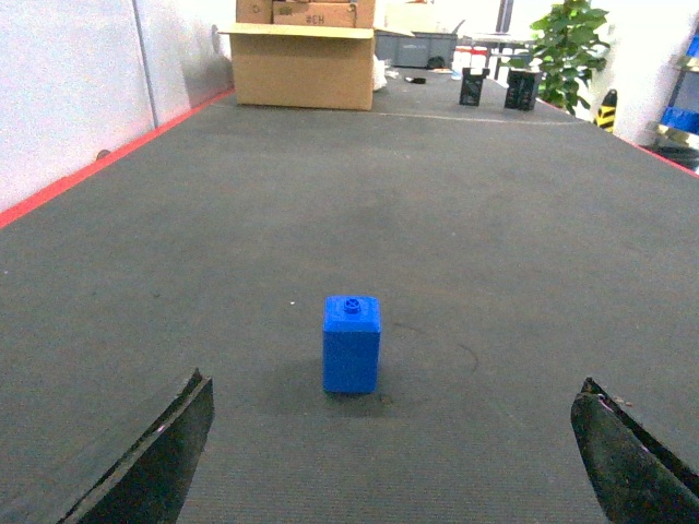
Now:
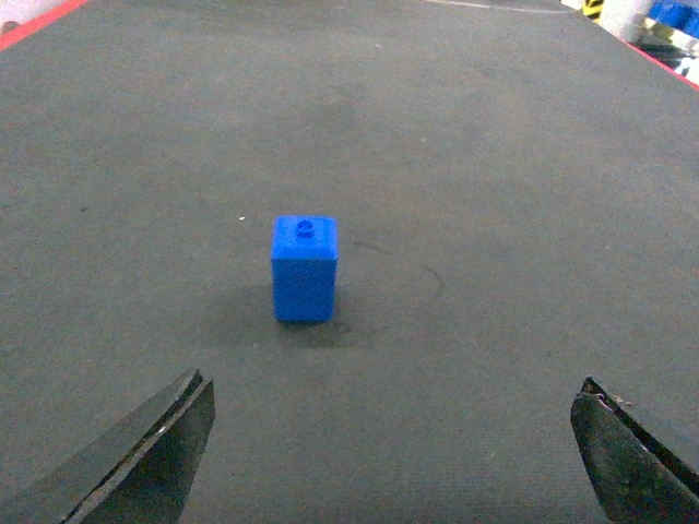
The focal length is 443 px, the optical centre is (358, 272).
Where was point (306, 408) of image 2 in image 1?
[353, 472]
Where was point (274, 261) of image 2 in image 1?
[325, 333]
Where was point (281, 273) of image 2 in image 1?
[330, 344]
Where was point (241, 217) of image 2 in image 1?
[292, 302]
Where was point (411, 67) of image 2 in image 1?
[439, 173]
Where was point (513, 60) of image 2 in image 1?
[532, 165]
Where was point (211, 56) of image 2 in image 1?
[264, 169]
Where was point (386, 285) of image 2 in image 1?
[424, 361]
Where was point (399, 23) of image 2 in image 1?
[426, 138]
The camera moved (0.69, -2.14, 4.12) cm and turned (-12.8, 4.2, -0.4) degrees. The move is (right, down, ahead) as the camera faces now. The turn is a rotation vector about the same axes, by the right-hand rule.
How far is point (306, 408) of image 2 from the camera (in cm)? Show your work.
Same point in image 1: (353, 472)
Lens distortion: small
Corrected for the turn = (353, 472) rotated by (12.8, -4.2, 0.4) degrees = (321, 362)
Parallax in y = 362 - 408 = -46 px
Pixels from centre = 362 - 272 = 90 px
Depth = (focal length * move down - pixels from centre * move ahead) / parallax = (443 * (-2.14) - 90 * 4.12) / (-46) = (-948.02 - 370.8) / (-46) = -1318.82 / (-46) = 28.7 cm
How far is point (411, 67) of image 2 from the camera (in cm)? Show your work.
Same point in image 1: (439, 173)
Lens distortion: small
Corrected for the turn = (439, 173) rotated by (12.8, -4.2, 0.4) degrees = (412, 64)
Parallax in y = 64 - 67 = -3 px, too small to triangulate
Estimated depth: about 81.0 cm
